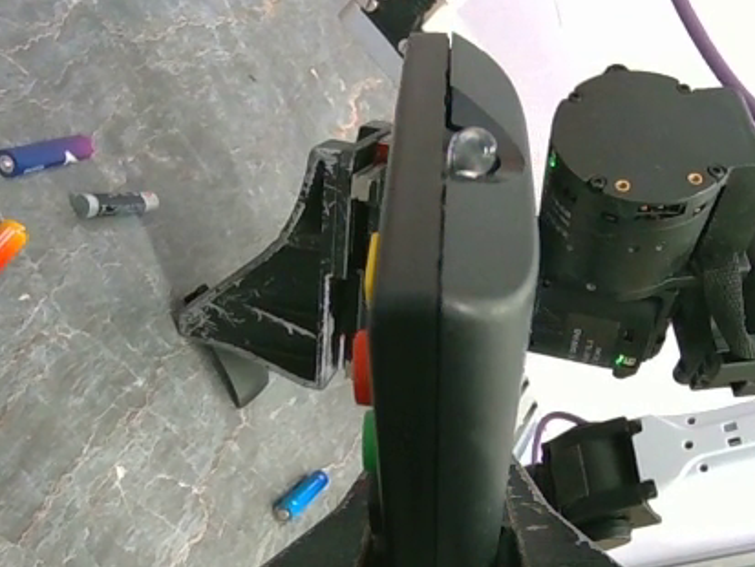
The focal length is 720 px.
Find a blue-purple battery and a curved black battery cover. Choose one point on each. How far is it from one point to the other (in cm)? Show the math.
Blue-purple battery: at (57, 152), depth ≈ 28.1 cm
Curved black battery cover: at (459, 244), depth ≈ 6.2 cm
Gap across the image ≈ 17.6 cm
Depth gap = 28.1 - 6.2 = 21.9 cm
Distance = sqrt(gap across the image^2 + depth gap^2) = sqrt(17.6^2 + 21.9^2) = 28.1 cm
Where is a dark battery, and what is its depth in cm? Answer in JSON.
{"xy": [86, 203], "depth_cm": 28.9}
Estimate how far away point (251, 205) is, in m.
0.415
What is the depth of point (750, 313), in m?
0.276
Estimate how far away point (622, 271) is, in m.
0.244
